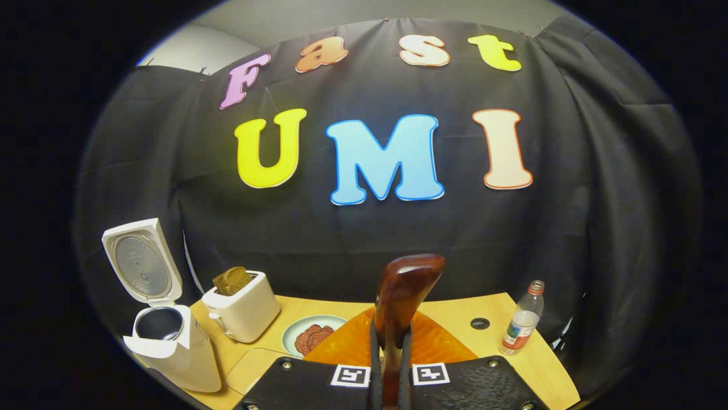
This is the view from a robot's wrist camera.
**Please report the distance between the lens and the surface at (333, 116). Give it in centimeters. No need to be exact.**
67 centimeters

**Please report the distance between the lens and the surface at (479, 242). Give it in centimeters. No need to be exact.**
60 centimeters

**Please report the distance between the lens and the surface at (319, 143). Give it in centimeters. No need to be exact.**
68 centimeters

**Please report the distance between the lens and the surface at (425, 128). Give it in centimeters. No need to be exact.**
61 centimeters

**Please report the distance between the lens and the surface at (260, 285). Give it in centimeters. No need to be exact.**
52 centimeters

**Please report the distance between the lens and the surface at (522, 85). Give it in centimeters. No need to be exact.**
51 centimeters

